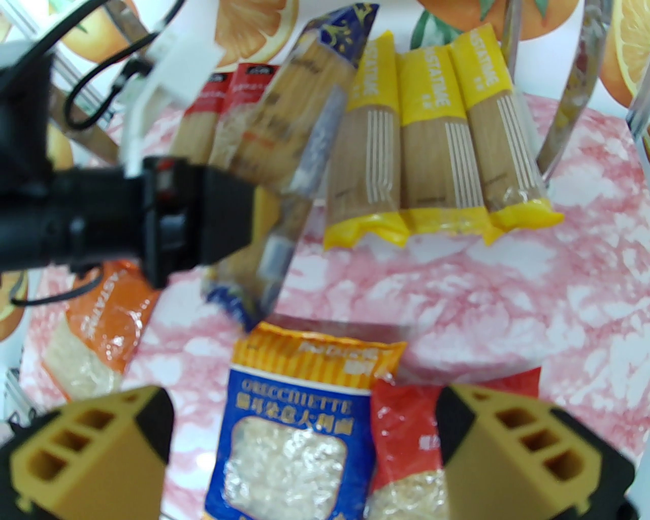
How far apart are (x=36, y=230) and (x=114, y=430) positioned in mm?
121

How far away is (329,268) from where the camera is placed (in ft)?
1.265

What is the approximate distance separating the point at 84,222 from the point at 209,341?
28.3 cm

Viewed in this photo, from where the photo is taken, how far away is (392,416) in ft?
0.864

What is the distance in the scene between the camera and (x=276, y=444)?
11.31 inches

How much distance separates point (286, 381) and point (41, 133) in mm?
285

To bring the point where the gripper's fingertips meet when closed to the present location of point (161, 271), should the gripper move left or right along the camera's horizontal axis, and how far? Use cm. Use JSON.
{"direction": "left", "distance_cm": 7.2}

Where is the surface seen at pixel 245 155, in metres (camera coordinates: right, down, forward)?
(-0.043, -0.066, 0.239)

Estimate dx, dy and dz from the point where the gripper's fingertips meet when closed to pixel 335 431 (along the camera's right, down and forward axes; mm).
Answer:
(26, 116, 179)

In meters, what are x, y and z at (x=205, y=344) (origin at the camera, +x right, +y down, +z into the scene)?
(-0.122, 0.121, 0.394)

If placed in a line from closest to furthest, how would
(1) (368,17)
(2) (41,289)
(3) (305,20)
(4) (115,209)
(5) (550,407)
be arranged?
(5) (550,407) < (4) (115,209) < (1) (368,17) < (3) (305,20) < (2) (41,289)

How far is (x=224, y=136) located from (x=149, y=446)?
357 mm

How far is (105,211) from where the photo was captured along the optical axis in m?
0.150

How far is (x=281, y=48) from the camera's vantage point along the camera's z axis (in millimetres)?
494

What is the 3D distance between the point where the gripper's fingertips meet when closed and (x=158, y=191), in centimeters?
12.0

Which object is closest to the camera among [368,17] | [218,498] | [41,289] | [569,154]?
[368,17]

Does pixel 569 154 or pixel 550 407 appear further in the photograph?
pixel 569 154

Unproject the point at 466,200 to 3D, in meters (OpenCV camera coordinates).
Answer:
(0.142, -0.040, 0.271)

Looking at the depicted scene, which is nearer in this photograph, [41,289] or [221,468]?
[221,468]

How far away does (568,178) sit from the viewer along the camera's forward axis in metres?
0.329

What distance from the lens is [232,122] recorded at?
38.0 cm

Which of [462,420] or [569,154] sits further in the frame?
[569,154]

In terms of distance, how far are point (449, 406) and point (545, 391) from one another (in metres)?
0.293

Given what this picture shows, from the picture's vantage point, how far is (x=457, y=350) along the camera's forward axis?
1.012 ft

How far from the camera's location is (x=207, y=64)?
16.9cm

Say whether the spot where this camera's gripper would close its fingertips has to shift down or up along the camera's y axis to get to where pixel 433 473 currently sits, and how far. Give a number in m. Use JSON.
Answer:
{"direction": "down", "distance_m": 0.148}

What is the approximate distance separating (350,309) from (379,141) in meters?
0.176
